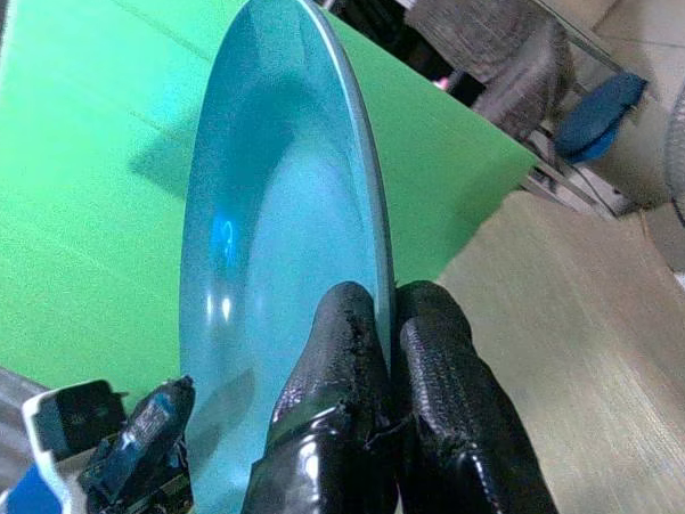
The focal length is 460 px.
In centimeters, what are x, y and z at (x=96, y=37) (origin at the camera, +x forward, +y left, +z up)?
(43.0, 22.9, 20.5)

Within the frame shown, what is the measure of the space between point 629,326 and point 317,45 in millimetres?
254

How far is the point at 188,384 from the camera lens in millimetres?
237

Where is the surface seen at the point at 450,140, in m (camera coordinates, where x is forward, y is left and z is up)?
(0.434, -0.102, 0.109)

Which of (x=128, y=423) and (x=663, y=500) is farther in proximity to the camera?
(x=128, y=423)

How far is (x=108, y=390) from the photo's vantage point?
0.323m

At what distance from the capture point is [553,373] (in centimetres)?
28.2

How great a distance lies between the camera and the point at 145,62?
0.433 meters

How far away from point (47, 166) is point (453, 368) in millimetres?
564

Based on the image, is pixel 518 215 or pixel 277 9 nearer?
pixel 277 9

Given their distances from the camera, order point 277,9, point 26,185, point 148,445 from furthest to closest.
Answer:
point 26,185, point 148,445, point 277,9

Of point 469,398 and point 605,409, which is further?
point 605,409

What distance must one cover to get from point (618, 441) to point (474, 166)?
11.11 inches

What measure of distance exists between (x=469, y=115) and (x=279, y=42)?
0.320m

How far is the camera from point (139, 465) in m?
0.240

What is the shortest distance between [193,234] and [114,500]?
0.150 m

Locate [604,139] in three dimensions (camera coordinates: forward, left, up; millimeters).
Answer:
(1092, -624, 279)

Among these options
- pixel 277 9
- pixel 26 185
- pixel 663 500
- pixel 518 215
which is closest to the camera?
pixel 277 9

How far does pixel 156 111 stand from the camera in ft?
1.486

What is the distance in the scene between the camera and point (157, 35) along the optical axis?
0.420m

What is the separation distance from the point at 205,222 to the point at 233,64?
8.8cm

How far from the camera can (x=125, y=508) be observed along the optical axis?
25.3 cm

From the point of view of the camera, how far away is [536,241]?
378 millimetres
